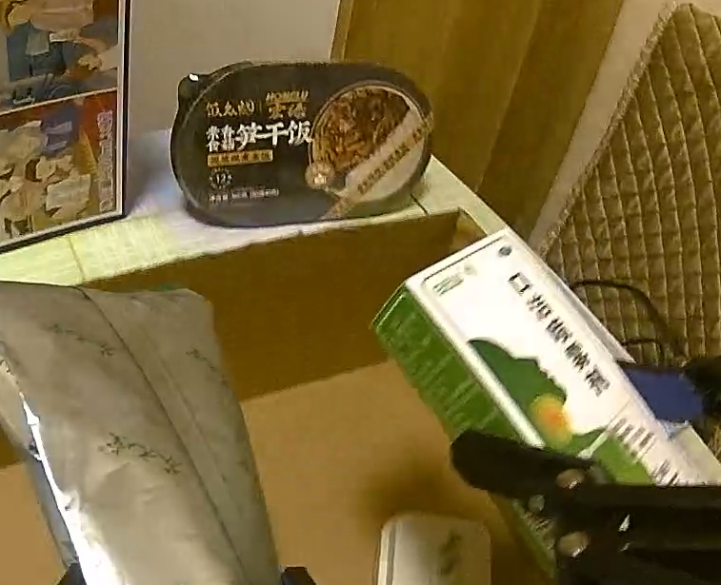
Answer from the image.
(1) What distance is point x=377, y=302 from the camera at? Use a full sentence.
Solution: The camera is separated from point x=377, y=302 by 39.9 centimeters.
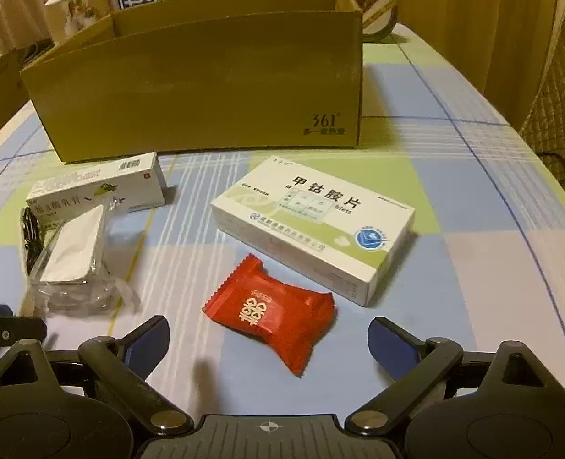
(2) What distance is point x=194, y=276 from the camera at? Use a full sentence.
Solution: The camera is separated from point x=194, y=276 by 21.3 centimeters.
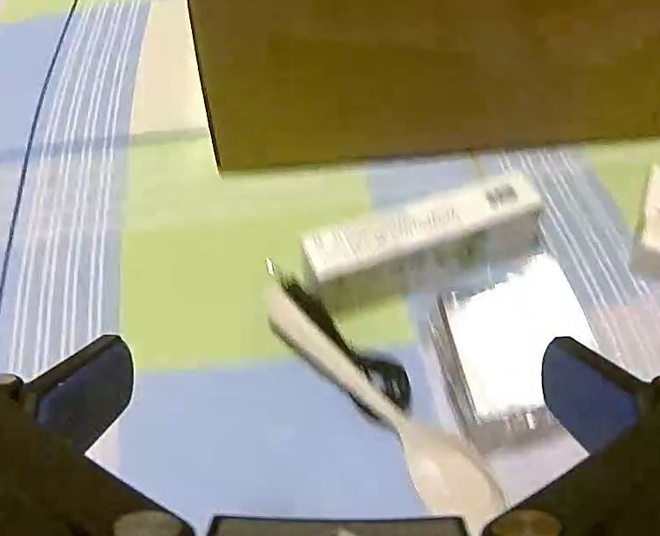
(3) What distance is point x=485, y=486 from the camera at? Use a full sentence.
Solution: The camera is separated from point x=485, y=486 by 27.3 centimeters.
